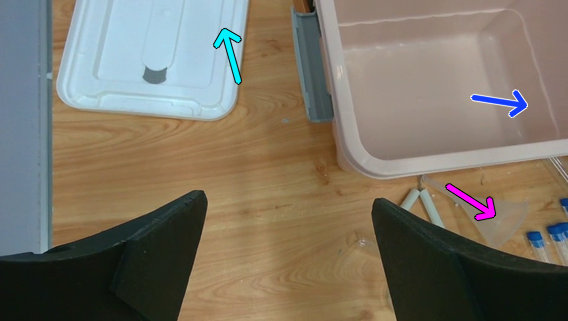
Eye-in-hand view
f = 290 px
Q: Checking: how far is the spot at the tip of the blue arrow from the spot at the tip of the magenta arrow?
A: 0.141 meters
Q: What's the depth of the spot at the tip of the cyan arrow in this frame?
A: 0.377 meters
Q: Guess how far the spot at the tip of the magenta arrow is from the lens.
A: 0.349 meters
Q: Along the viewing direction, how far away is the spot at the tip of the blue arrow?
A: 0.355 meters
